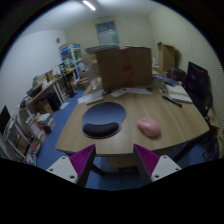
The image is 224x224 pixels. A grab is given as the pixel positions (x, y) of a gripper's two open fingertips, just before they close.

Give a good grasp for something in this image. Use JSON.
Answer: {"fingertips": [[142, 135], [160, 127]]}

